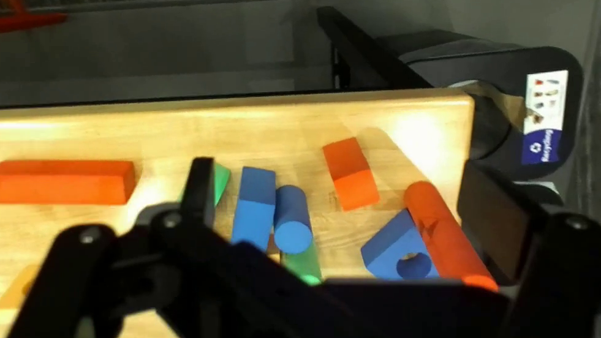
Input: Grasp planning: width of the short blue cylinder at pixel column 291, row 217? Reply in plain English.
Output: Probably around 3.5 centimetres.
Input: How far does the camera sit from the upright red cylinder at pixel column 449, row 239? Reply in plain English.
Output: I'd say 40.2 centimetres.
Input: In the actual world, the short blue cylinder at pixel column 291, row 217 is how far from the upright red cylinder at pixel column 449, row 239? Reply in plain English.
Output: Around 14.4 centimetres.
